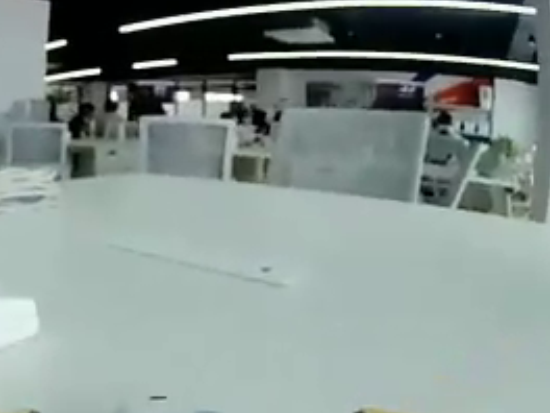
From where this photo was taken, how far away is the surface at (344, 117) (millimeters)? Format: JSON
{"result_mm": 1159}
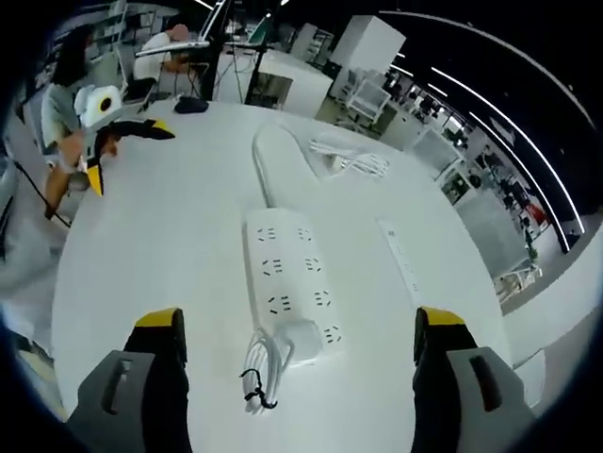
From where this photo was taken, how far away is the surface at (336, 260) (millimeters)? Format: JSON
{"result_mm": 297}
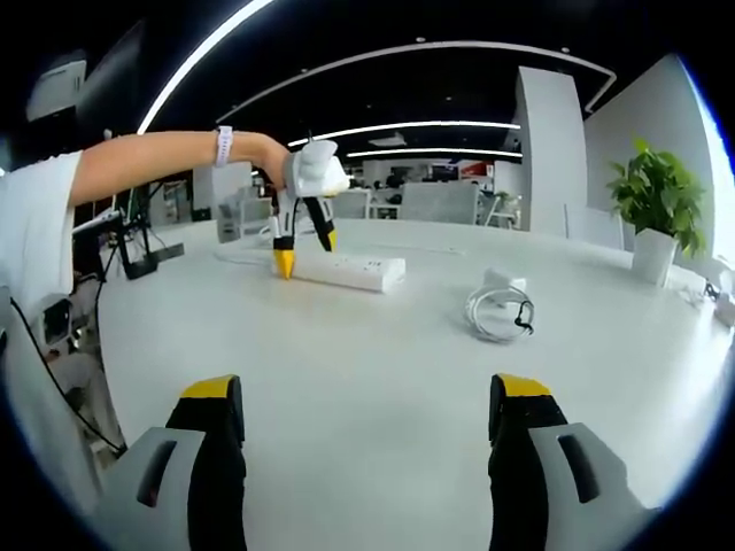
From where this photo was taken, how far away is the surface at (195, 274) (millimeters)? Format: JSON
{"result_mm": 394}
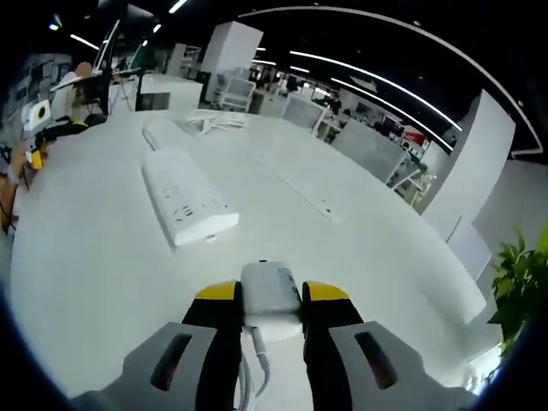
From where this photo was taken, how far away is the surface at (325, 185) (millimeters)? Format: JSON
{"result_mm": 458}
